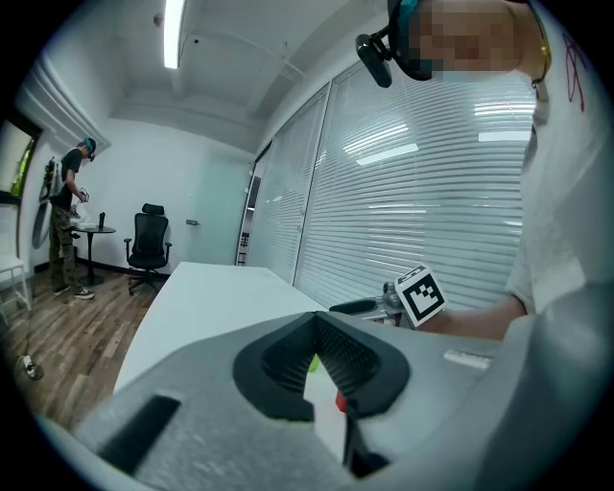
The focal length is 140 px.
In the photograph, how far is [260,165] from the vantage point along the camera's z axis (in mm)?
2549

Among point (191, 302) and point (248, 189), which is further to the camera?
point (248, 189)

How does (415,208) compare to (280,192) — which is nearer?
(415,208)

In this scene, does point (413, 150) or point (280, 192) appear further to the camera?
point (280, 192)

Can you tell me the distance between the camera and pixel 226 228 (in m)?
2.403

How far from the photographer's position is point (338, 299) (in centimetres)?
57.5

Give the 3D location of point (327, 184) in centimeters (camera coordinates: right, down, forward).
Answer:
(8.4, -30.4, 73.9)

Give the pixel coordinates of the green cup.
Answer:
[315,363]

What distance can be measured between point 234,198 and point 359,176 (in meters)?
2.520

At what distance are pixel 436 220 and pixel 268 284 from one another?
2.643 feet

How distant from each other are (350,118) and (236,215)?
2.449 metres

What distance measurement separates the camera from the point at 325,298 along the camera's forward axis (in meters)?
0.626

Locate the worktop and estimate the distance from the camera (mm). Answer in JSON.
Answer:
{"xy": [211, 288], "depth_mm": 551}

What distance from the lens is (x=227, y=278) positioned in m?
0.712

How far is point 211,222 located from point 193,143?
1.508 meters

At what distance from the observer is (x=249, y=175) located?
2551 millimetres

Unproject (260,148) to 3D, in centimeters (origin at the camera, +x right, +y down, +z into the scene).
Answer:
(-96.6, -175.7, 235.5)

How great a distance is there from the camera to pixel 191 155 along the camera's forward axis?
6.143ft

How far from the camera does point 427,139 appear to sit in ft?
1.197

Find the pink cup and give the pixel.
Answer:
(340,402)
